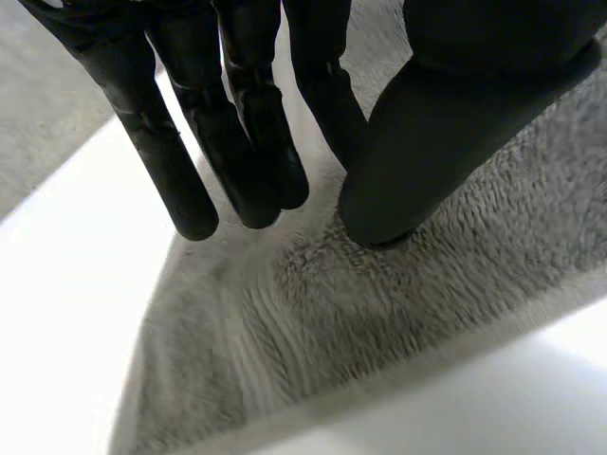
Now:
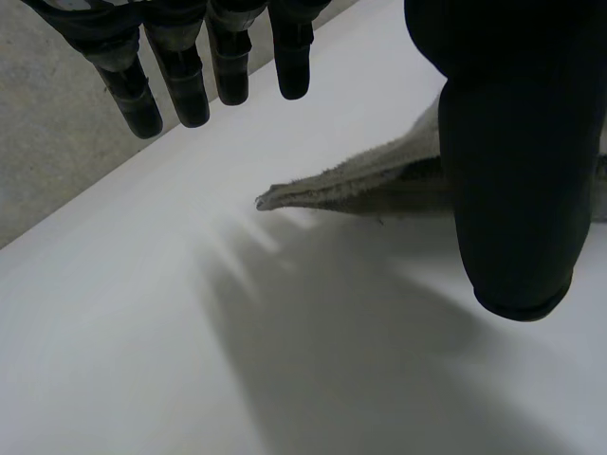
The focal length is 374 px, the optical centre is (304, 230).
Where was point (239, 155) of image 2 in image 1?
[149, 184]
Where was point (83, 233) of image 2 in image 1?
out of view
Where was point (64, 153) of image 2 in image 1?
out of view
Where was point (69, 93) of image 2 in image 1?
out of view
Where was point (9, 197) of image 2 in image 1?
out of view
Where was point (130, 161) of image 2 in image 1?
[26, 203]
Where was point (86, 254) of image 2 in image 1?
out of view
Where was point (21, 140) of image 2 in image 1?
out of view
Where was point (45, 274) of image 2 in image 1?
out of view
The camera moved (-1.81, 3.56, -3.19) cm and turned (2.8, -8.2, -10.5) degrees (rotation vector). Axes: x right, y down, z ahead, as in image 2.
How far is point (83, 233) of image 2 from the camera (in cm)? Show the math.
In image 1: out of view, so can't triangulate
Depth ≈ 46.7 cm
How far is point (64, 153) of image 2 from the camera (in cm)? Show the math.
In image 1: out of view, so can't triangulate
Depth ≈ 55.4 cm
